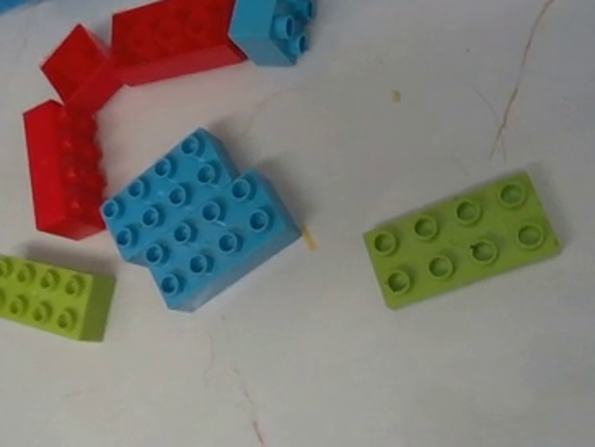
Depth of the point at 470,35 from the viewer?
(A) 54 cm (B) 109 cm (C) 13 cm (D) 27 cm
(D)
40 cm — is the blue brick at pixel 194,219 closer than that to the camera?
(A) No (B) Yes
(B)
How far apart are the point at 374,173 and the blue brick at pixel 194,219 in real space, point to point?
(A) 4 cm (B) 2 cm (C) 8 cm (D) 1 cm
(C)
